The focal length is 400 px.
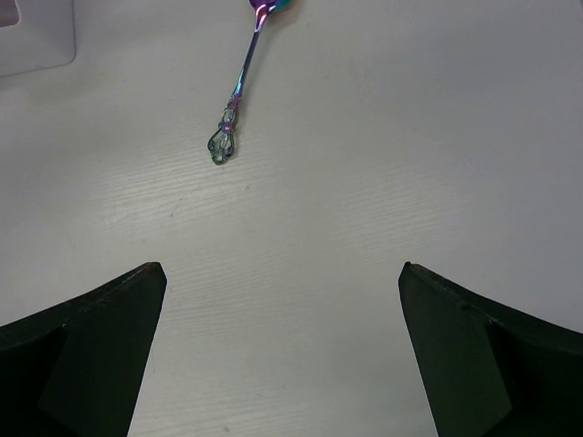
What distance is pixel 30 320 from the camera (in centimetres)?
8.8

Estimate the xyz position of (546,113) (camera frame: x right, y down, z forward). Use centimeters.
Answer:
(21.2, -8.8, 33.2)

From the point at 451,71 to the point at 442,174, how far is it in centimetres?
9.0

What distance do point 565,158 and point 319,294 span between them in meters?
0.232

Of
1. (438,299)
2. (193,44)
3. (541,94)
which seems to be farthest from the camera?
(193,44)

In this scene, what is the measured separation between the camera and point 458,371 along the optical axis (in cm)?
10.0

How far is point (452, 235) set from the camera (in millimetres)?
333

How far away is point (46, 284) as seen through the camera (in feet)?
1.207

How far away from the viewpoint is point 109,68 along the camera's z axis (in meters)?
0.377

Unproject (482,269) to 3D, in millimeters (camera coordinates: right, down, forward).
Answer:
(157, 42, 329)

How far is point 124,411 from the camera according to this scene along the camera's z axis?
4.42 inches

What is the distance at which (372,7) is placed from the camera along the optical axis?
35.4 centimetres

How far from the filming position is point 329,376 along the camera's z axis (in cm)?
33.6

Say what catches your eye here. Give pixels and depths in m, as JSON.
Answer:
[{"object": "rainbow-purple spoon", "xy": [247, 62], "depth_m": 0.349}]

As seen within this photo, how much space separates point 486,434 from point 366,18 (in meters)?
0.351

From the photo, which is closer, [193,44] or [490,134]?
[490,134]

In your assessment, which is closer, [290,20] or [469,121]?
[469,121]

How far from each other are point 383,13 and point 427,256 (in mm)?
218
